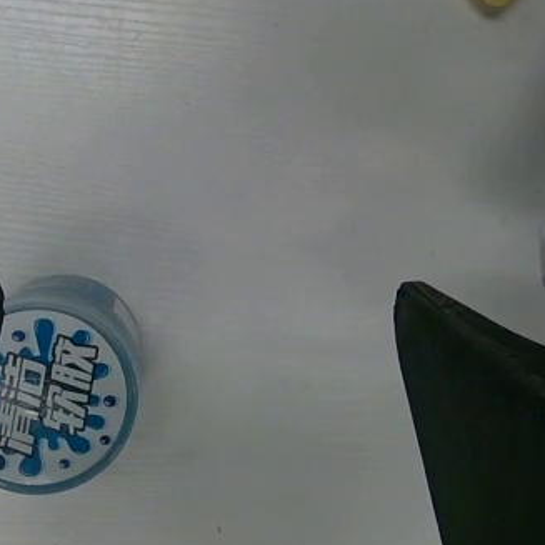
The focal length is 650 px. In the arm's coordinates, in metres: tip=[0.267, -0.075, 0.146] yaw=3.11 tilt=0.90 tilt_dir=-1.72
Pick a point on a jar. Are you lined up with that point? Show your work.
Jar: at (62, 404)
Going straight down, the gripper lands at: (160, 258)
Gap right in the image: about -0.036 m
Gap up in the image: about -0.044 m
Image right, in the arm's axes = (cos(yaw), sin(yaw)) = (cos(3.11), sin(3.11)) = (-1.000, 0.032)
Image up, in the arm's axes = (-sin(yaw), cos(yaw)) = (-0.032, -1.000)
Move = gap right * image right + gap up * image up = -0.036 * (-1.000, 0.032) + (-0.044) * (-0.032, -1.000) = (0.037, 0.043) m
New position = tip + move = (0.267, -0.075) + (0.037, 0.043) = (0.304, -0.032) m
Length of the move = sqrt(0.037^2 + 0.043^2) = 0.057 m
Lined up (within 0.02 m)? 0.057 >= 0.02, so no
